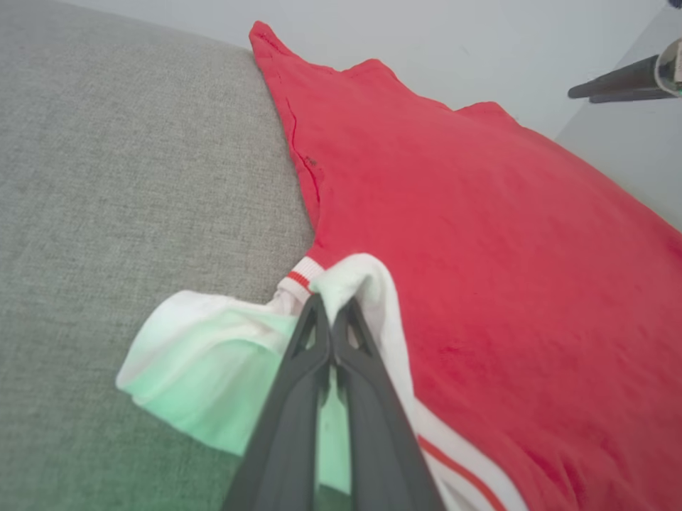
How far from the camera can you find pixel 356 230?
168 millimetres

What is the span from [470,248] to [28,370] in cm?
18.7

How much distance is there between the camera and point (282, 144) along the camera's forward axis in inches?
7.96

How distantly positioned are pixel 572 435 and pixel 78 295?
19.1cm

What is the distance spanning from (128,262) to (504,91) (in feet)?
2.104

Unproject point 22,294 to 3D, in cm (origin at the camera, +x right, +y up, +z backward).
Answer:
(-10.4, -1.2, -10.9)

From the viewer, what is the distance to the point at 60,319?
0.108 metres

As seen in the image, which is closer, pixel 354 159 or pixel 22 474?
pixel 22 474

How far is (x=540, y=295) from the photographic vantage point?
0.183m

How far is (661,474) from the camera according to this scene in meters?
0.134

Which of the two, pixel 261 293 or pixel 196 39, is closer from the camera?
pixel 261 293

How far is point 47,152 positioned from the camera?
14.7 cm

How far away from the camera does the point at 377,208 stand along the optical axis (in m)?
0.183

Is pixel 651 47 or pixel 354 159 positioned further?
pixel 651 47

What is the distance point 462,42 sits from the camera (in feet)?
1.736

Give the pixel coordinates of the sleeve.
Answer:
(216, 355)

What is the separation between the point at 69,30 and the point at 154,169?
16.8 cm

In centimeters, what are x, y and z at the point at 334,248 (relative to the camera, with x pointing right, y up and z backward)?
(-0.3, 0.3, -15.4)
